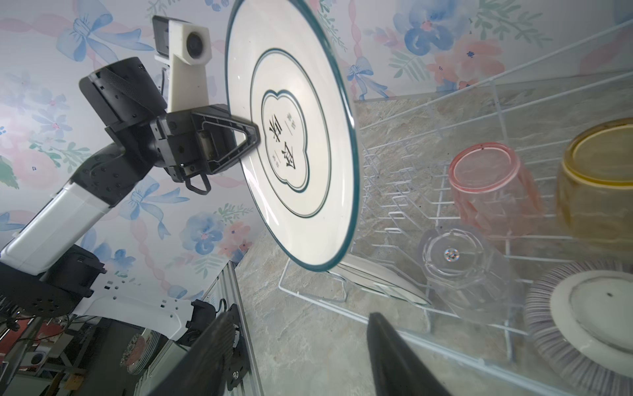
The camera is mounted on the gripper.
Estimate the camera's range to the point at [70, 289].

It's roughly 37.1 cm from the lens.

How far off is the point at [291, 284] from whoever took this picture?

53.8 cm from the camera.

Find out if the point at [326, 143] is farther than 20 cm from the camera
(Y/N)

N

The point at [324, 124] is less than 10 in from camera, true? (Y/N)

Y

